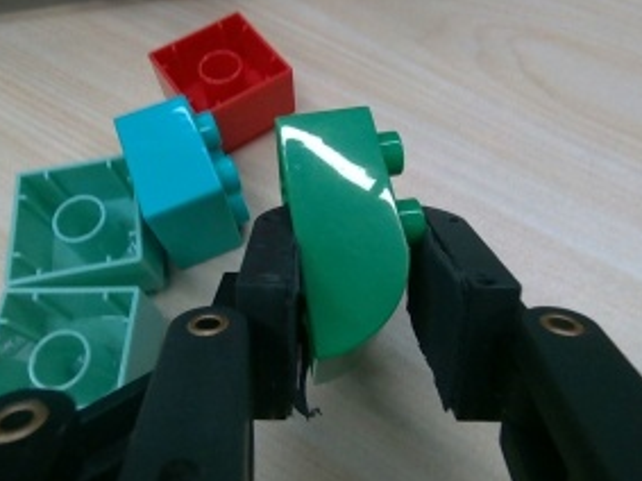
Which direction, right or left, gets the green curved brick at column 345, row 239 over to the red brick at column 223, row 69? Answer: Left.
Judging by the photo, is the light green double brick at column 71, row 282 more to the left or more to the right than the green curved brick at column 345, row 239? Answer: Left.
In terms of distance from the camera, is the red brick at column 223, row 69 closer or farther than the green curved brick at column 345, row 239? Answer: Farther.
